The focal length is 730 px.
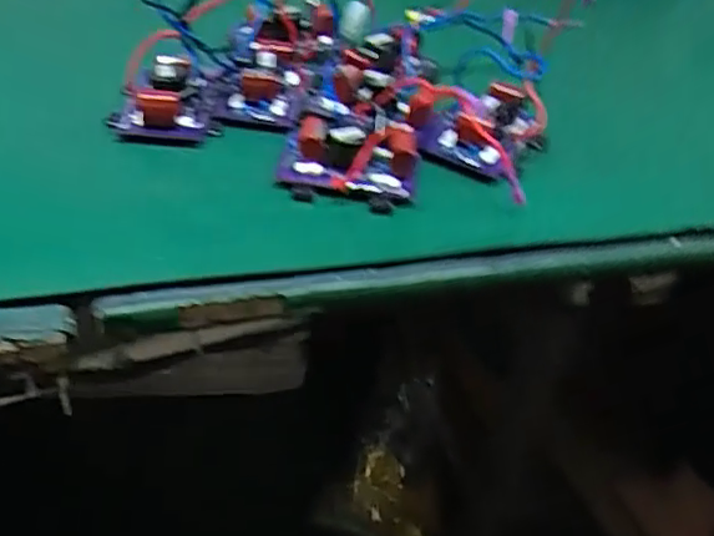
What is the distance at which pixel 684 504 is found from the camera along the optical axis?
88.9 cm

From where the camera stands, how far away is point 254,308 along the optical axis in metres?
0.425

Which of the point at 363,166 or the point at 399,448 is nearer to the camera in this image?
the point at 363,166

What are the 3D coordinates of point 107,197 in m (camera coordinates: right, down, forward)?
(-0.236, -0.067, 0.679)

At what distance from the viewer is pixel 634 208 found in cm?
57.4

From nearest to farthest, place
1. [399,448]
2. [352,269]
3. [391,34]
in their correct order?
[352,269], [391,34], [399,448]

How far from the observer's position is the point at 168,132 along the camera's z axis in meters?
0.527

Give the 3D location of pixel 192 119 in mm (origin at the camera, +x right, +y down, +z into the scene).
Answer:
(-125, -113, 548)

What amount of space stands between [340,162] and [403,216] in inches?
2.32

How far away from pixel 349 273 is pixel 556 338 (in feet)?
1.523

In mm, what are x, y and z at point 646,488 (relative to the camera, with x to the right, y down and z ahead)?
(349, 266, 889)

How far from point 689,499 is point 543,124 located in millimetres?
559

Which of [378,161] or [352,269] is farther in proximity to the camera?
[378,161]

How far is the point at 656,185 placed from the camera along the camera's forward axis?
567mm

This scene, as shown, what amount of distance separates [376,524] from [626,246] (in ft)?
2.310

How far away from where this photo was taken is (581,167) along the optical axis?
0.577 meters

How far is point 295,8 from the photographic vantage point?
638 millimetres

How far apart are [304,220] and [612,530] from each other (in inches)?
25.94

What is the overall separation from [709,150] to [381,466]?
664 mm

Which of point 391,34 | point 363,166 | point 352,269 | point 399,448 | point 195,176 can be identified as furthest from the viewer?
point 399,448

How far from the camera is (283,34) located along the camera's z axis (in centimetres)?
63.3

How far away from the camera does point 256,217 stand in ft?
1.737

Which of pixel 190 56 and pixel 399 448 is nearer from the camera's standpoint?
pixel 190 56
